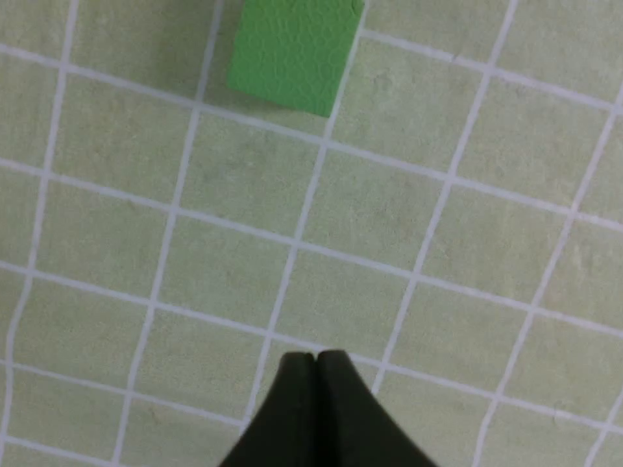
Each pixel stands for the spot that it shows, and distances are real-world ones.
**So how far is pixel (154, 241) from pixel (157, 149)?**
3.6 cm

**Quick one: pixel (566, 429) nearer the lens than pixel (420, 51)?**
No

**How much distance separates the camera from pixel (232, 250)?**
22.9 cm

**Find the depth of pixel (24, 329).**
23.5 cm

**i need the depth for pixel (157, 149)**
21.9 cm

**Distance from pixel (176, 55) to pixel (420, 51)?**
8.7 cm

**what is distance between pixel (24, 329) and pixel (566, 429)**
22.8 cm

